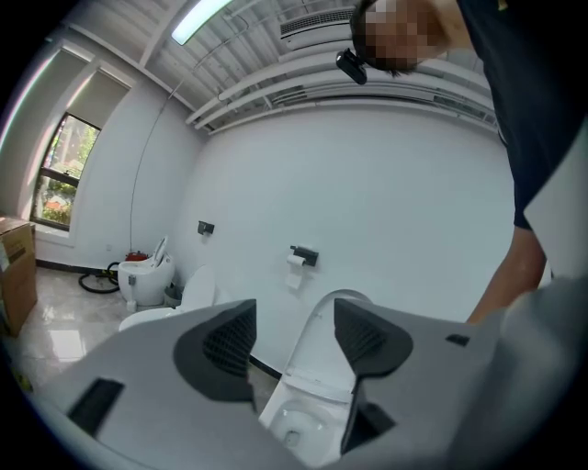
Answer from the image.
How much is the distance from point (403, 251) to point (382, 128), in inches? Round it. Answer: 39 inches.
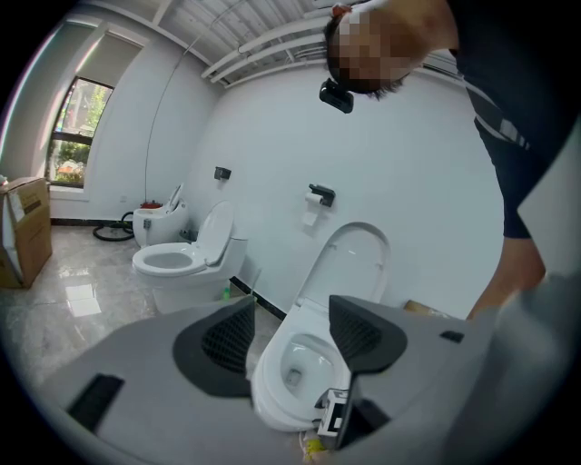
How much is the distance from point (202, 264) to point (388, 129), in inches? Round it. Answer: 61 inches.
